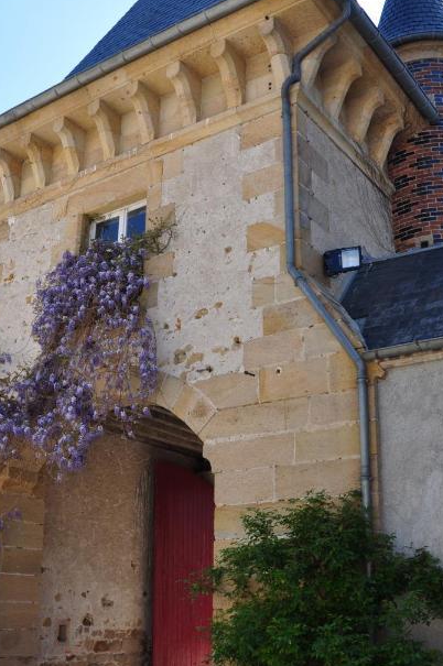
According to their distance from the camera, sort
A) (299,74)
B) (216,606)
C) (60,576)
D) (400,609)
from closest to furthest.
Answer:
(400,609) → (216,606) → (299,74) → (60,576)

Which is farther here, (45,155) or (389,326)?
(45,155)

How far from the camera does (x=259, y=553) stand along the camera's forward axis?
4412mm

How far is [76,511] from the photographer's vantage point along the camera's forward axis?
24.0 feet

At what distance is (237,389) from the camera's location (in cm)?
536

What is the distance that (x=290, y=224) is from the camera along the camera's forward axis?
18.0 ft

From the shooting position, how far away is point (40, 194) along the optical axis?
24.4ft

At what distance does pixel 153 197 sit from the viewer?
650cm

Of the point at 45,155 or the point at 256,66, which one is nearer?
the point at 256,66

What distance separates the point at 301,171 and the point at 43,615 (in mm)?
4494

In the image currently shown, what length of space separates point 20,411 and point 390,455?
3.25 metres

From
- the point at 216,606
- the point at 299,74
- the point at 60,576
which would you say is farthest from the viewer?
the point at 60,576

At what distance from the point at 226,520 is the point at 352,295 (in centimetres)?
191

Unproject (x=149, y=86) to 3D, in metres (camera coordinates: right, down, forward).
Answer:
(-0.63, -2.15, 6.72)

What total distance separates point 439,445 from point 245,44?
3616 mm

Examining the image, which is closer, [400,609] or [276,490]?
[400,609]

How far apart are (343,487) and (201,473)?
4.26m

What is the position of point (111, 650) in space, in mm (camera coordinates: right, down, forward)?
(-1101, 3191, 7429)

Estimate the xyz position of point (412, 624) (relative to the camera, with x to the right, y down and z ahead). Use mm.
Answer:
(1068, 1632, 4188)

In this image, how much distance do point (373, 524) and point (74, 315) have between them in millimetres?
3134

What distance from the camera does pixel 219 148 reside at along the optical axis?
20.4 ft

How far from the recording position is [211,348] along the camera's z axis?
18.4 ft

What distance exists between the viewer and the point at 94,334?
20.5 ft
